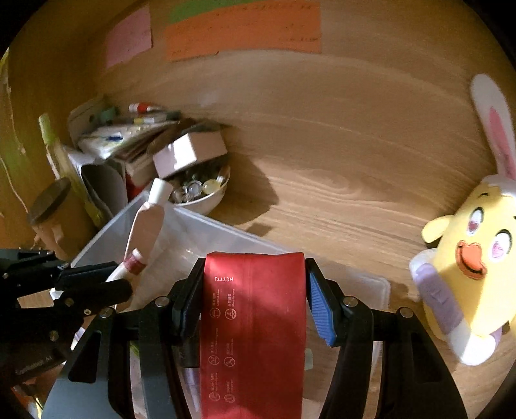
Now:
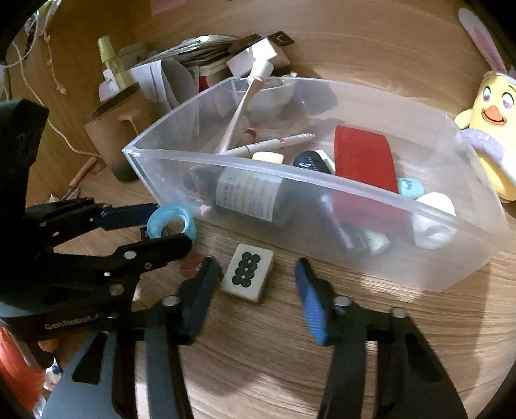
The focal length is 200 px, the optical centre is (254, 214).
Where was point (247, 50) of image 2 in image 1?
[169, 147]
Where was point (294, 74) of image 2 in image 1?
[222, 177]
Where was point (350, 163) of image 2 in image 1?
hidden
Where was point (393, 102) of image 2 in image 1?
hidden
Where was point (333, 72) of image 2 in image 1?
[276, 167]
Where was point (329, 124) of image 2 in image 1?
hidden
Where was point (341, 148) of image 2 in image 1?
hidden
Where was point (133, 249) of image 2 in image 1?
moved
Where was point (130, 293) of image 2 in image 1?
on the gripper
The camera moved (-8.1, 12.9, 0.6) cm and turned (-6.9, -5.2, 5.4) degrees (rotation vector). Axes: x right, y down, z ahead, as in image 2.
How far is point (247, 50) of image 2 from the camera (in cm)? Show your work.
Same point in image 1: (169, 147)
Lens distortion: too large to triangulate
Depth ≈ 20.6 cm
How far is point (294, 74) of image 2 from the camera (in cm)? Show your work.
Same point in image 1: (222, 177)
Lens distortion: too large to triangulate
Depth ≈ 22.8 cm
